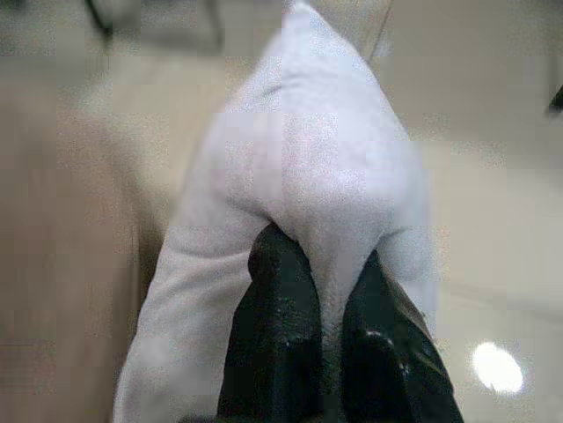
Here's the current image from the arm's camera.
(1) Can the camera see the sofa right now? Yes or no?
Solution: No
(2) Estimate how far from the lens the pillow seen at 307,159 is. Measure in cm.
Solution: 8.0 cm
